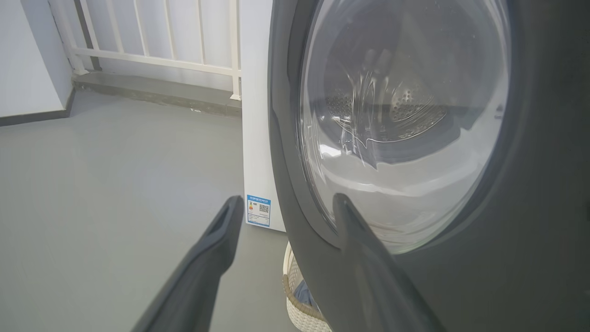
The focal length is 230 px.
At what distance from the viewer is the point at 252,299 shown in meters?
0.504

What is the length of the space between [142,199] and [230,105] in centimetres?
64.6

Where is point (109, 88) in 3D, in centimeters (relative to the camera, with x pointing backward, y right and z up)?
(-126.9, -105.0, 41.1)

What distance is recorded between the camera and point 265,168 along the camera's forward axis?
0.532 m

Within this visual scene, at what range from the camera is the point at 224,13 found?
1040 millimetres

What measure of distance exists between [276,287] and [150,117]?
105.7cm

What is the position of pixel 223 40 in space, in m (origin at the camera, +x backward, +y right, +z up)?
(-1.109, -0.348, 0.589)

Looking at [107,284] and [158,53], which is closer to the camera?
[107,284]

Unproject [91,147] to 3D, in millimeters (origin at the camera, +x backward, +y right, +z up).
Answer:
(-886, -809, 53)

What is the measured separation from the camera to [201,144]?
1.004 meters

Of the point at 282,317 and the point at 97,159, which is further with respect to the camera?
the point at 97,159

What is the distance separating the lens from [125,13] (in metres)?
1.105

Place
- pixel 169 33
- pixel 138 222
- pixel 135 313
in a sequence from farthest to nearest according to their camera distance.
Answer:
pixel 169 33, pixel 138 222, pixel 135 313

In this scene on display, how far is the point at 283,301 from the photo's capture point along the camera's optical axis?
1.667 ft

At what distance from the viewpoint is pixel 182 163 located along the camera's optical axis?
0.873 metres

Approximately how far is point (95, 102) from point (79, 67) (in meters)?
0.346

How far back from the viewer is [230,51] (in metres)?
1.134

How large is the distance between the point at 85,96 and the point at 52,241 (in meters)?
1.124

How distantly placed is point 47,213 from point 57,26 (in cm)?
121.8

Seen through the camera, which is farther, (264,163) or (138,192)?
(138,192)

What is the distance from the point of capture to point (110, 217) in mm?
635

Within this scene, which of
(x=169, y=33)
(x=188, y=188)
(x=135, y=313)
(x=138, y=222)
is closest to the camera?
(x=135, y=313)

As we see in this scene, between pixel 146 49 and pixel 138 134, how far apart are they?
52.0 centimetres
